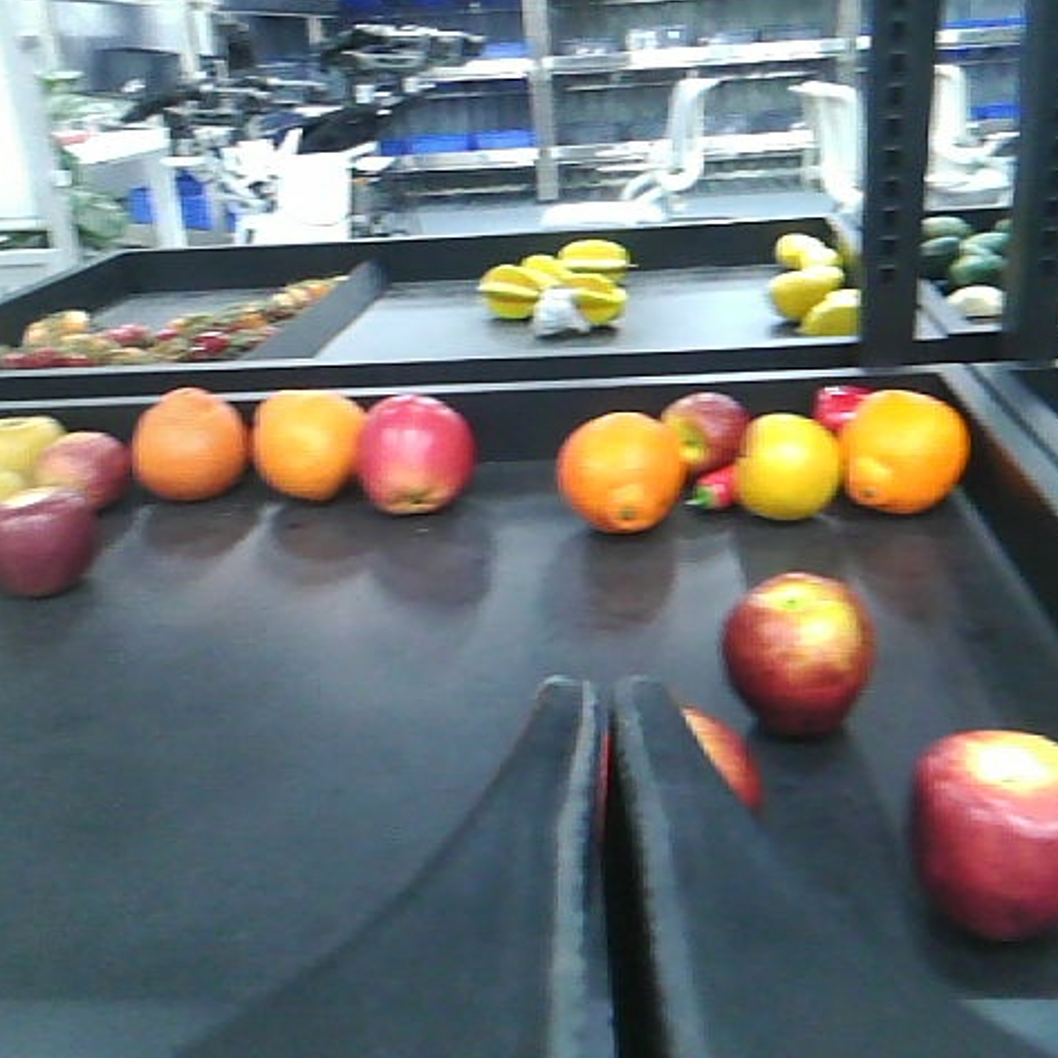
**Rebuilding this photo as paper cutout layers, should the orange at [619, 465] be placed in front of the red apple? Format: JSON**
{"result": "no"}

**Would the orange at [619, 465] need a longer hook than the red apple to pull it in to the camera? Format: JSON**
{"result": "yes"}

**If arms enter from the left and right edges of the photo and the nearer arm always does the grasp, should the left arm take the red apple? Format: JSON**
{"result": "no"}

**If the orange at [619, 465] slides left in the image, does the sideways gap between it and the red apple get smaller? Format: JSON**
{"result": "no"}

**Using top-left origin pixel coordinates, which of the red apple or the orange at [619, 465] has the maximum vertical coordinate? Format: JSON**
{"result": "the red apple"}

